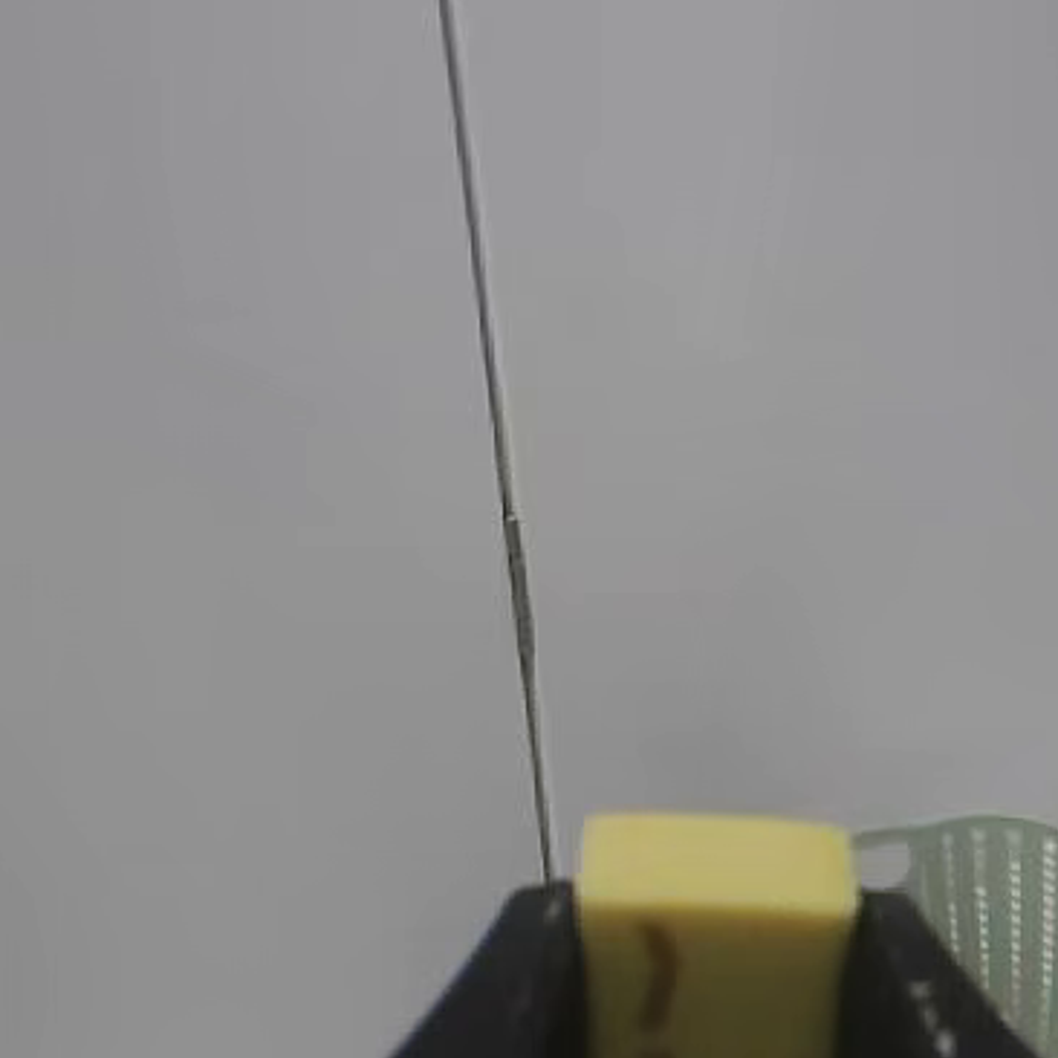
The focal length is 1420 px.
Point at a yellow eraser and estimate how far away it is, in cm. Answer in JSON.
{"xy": [718, 923], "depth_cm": 10.4}
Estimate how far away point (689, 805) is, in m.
0.48
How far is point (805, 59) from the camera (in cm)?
43.0
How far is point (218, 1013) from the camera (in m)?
0.39
